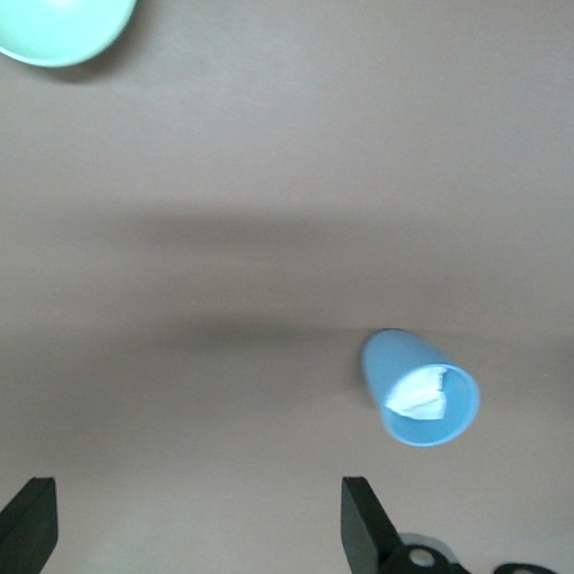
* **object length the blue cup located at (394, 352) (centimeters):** 11.4
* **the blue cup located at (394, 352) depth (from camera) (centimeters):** 43.2
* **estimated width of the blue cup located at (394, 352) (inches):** 3.0
